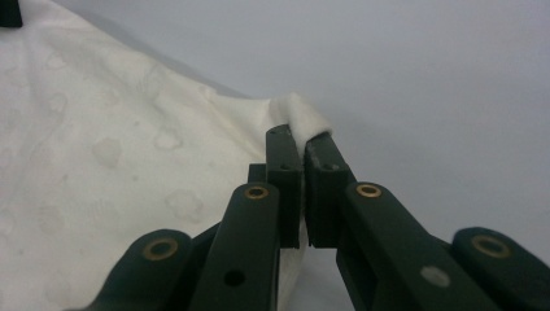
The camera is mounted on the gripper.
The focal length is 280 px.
The distance between the lens and point <407, 191> is 137 mm.
Along the camera's viewing axis, point <308, 53> is 184 mm out.
Between point <413, 108> and point <91, 73>, the one lying at greater depth is point <91, 73>.
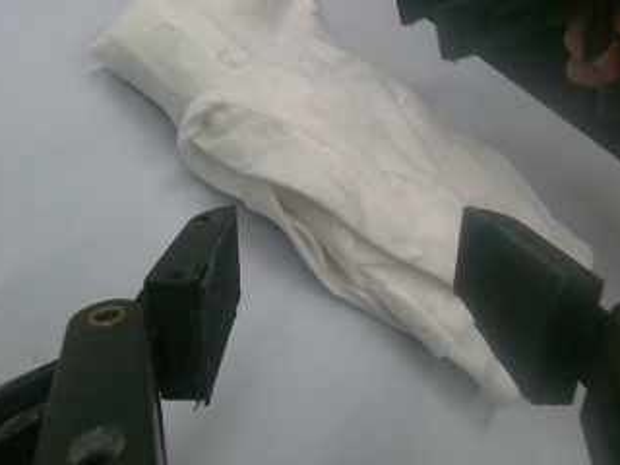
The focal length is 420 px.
The distance between the lens and point <464, 49> is 184 mm.
Along the camera's viewing axis, point <229, 403> is 142 mm out.
Between point <250, 425> and point <557, 299>, the one lying at greater depth is point <250, 425>.
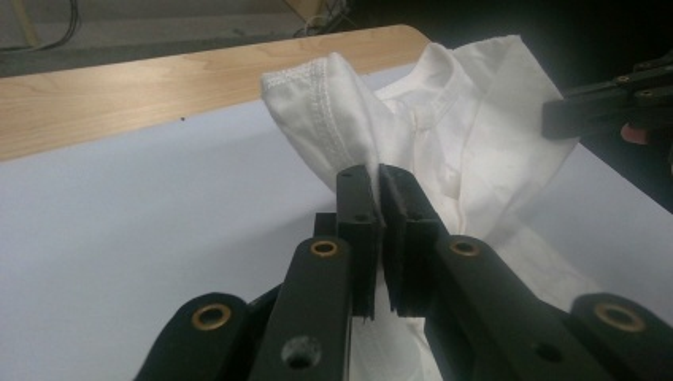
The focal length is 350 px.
The distance between the lens and point <210, 218> is 214 mm.
Along the camera's viewing axis, point <554, 272> is 268 mm out.
Between point <618, 46> and point <435, 218>, the one lying at greater depth is point <618, 46>.
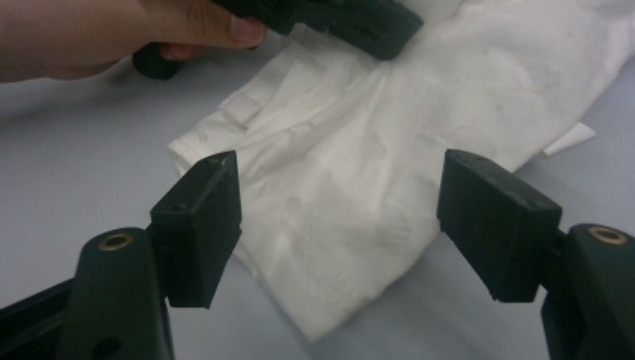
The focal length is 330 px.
The distance between the lens and point <292, 249> is 119 mm.
Along the camera's viewing axis, point <463, 171> is 87 mm out.
Between point <304, 60> and point <517, 86>, the one lying at greater depth is point <304, 60>.
